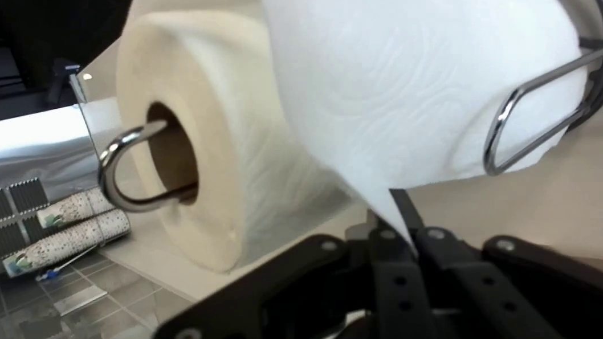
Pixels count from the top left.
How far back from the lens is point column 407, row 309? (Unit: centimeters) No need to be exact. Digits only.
9
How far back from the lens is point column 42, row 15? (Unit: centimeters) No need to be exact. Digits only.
437
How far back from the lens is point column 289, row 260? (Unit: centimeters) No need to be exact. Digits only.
11
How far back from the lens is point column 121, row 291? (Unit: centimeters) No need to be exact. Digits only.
107
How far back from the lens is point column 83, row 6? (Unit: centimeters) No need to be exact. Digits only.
350
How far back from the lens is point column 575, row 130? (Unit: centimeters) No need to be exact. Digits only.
34
